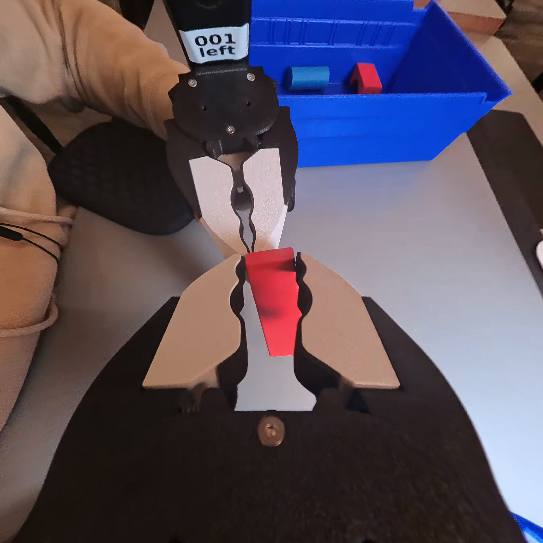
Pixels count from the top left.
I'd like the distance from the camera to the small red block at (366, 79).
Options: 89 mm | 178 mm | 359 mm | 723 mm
359 mm
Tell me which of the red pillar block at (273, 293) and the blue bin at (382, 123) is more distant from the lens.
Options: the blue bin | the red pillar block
the blue bin
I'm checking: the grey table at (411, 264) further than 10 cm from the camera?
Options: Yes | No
Yes
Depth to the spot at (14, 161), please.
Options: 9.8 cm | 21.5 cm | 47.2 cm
21.5 cm
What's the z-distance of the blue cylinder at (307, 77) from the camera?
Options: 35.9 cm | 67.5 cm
35.9 cm
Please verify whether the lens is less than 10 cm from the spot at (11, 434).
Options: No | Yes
No
